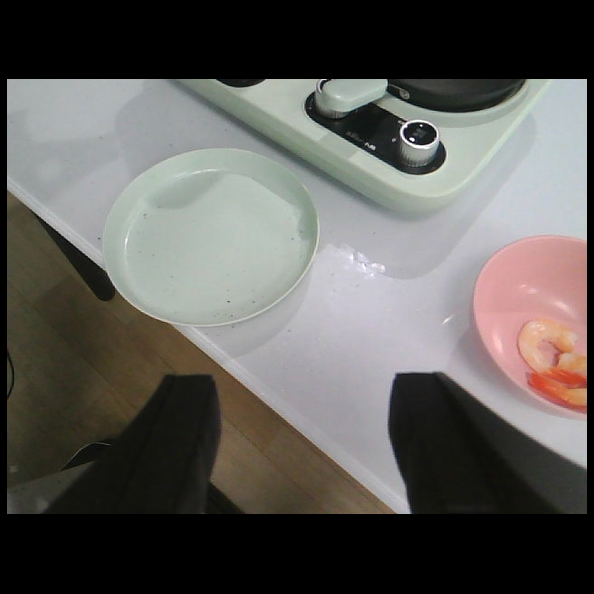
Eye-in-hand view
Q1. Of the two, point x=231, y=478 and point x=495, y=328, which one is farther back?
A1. For point x=231, y=478 versus point x=495, y=328, the deeper object is point x=231, y=478.

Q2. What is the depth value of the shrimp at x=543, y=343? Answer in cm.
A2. By my estimate, the shrimp at x=543, y=343 is 35.0 centimeters from the camera.

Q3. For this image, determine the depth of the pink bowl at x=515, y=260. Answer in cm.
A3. The picture puts the pink bowl at x=515, y=260 at a depth of 33.7 centimeters.

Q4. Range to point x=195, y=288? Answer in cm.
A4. Point x=195, y=288 lies at roughly 37.6 centimeters from the camera.

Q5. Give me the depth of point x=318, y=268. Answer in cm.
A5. The range from the camera to point x=318, y=268 is 39.0 centimeters.

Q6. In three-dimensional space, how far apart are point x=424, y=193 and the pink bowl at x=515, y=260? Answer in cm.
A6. A straight line from point x=424, y=193 to the pink bowl at x=515, y=260 would be 8.4 centimeters long.

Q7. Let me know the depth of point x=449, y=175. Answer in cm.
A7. The camera sees point x=449, y=175 at a depth of 36.2 centimeters.

